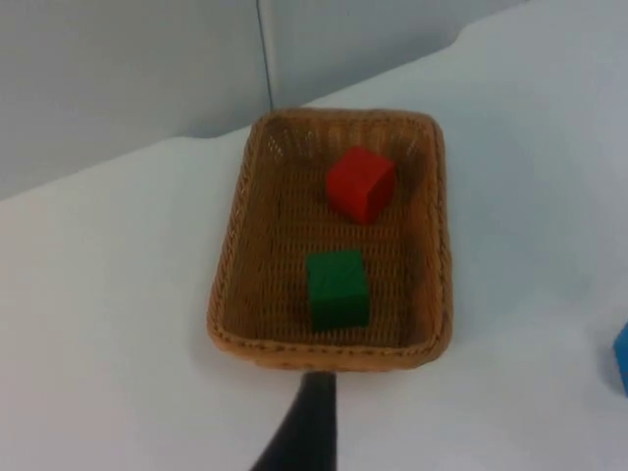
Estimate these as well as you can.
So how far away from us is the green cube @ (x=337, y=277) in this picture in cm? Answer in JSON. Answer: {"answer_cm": 50.0}
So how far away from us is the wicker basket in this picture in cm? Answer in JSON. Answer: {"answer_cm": 61.1}
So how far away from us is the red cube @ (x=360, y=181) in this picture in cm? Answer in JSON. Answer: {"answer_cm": 57.1}
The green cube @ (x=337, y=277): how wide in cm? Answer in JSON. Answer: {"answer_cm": 4.8}
